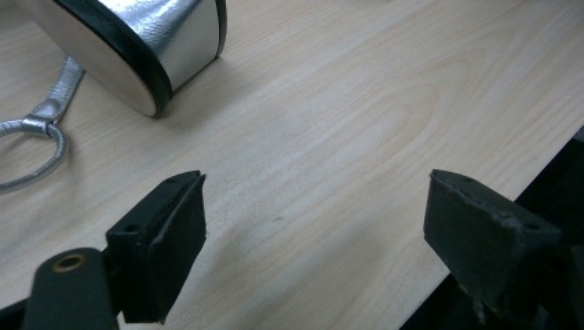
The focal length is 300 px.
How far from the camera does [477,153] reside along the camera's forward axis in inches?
5.92

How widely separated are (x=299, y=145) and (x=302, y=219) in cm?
3.8

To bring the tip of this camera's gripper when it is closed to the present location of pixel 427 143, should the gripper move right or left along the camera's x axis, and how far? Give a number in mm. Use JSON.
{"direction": "right", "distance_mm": 59}

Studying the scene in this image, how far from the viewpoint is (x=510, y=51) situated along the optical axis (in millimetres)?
187

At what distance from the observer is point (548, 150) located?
0.505ft

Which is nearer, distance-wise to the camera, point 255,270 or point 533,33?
point 255,270

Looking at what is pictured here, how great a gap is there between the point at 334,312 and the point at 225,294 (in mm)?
43

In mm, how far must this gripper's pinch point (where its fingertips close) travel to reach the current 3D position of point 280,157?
36

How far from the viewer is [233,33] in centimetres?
18.3

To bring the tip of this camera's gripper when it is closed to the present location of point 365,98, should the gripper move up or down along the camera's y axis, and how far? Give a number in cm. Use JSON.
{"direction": "up", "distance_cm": 4.4}

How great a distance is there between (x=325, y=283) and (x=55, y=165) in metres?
0.130

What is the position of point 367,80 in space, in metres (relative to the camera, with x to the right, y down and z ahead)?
(0.042, -0.048, 0.169)

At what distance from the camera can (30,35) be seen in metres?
0.173

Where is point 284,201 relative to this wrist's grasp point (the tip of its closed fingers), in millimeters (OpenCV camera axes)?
(-13, 9, 20)

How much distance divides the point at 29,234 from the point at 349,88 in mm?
163

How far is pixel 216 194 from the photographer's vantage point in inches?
5.30

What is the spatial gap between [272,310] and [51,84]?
0.526 ft

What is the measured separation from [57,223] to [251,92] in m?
0.106

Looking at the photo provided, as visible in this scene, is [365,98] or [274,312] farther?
[365,98]

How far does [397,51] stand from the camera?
181 mm

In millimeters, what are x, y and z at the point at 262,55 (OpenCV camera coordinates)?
(-17, -64, 175)

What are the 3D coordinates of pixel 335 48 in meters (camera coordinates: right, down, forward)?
(0.026, -0.070, 0.180)

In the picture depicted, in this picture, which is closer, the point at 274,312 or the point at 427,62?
the point at 274,312

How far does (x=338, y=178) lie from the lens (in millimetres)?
140

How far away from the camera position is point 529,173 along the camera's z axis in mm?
147
